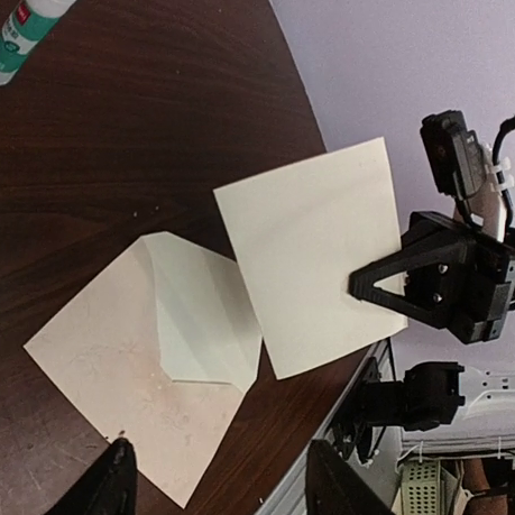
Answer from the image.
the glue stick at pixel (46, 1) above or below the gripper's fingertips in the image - Above
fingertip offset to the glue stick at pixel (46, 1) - Left 3 in; up 6 in; forward 4 in
